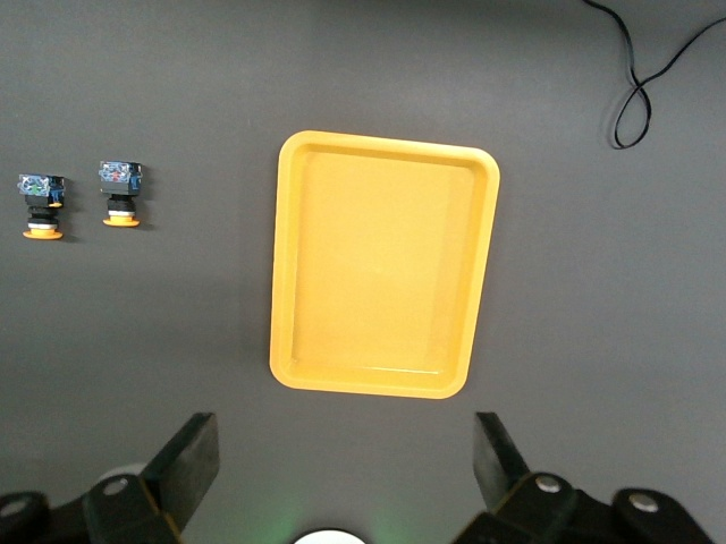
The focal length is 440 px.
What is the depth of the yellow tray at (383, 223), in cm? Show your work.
Real size ≈ 33.2 cm
Opposite edges: (366, 392), (392, 139)
Size in pixels = √((392 − 366)² + (392 − 139)²) = 254 px
Depth = focal length × real size ÷ size in pixels = 440 × 33.2 ÷ 254 = 57.5 cm
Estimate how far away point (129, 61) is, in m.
0.515
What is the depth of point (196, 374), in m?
0.616
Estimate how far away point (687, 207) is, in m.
0.573
